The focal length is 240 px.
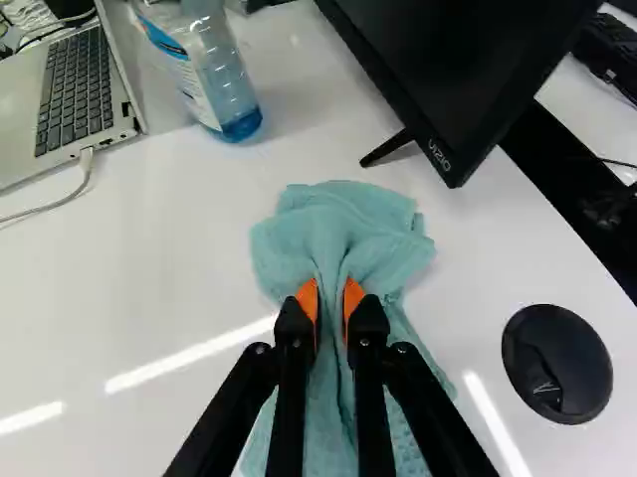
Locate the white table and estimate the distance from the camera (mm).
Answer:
(159, 258), 229 mm

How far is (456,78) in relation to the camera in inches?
6.20

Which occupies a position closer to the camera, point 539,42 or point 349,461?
point 539,42

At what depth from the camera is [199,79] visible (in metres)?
0.210

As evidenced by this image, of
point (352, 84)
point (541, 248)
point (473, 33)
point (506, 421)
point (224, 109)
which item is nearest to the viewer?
point (473, 33)

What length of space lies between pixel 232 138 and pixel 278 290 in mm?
193

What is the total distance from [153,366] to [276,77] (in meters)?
0.366

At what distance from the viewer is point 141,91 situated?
0.324 m

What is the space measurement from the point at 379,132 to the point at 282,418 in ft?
0.946

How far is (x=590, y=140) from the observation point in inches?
10.14

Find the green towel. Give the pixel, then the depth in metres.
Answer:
(338, 224), 0.183 metres

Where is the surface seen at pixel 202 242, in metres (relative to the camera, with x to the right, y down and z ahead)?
(-0.124, -0.005, 0.234)

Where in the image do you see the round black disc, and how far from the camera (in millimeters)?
(572, 369), 180 millimeters

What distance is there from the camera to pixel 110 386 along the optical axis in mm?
187

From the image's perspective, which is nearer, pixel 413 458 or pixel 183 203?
pixel 413 458

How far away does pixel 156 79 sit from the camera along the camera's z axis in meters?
0.332

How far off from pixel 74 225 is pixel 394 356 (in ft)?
1.105

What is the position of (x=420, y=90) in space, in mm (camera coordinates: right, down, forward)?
(76, -130, 195)

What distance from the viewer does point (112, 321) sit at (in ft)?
0.678

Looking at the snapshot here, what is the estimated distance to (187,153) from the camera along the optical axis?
279 millimetres
